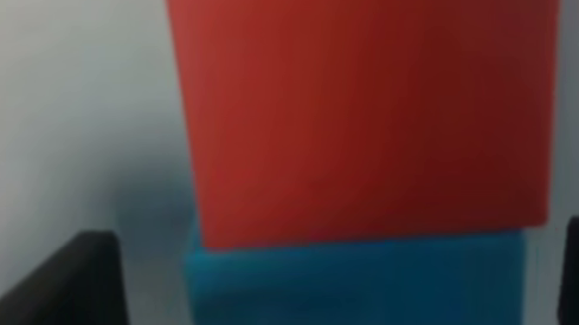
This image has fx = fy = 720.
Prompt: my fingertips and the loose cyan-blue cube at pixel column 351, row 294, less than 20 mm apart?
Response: no

